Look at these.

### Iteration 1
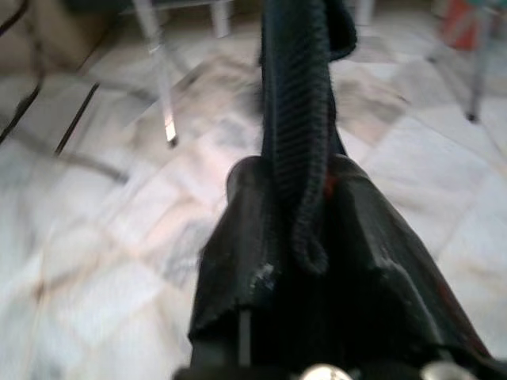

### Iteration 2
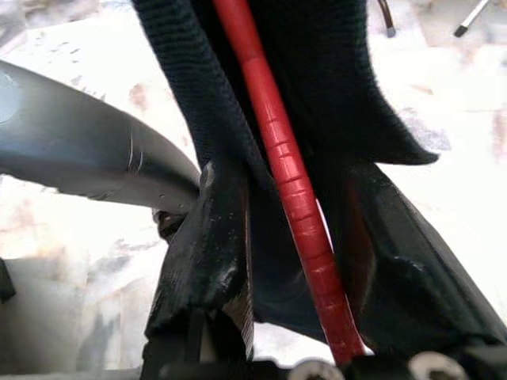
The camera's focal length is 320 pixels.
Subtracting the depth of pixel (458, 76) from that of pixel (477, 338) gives -36.4 inches.
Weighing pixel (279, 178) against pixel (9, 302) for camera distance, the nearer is pixel (279, 178).
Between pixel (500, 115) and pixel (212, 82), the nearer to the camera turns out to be pixel (212, 82).
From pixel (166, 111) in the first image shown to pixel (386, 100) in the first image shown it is 31.9 inches.
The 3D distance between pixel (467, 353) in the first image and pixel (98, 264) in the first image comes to 38.2 inches.
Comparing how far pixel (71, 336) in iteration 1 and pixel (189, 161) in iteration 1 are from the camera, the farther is pixel (189, 161) in iteration 1.
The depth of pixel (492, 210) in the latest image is 31.6 inches.
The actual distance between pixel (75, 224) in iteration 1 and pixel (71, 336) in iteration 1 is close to 13.5 inches.
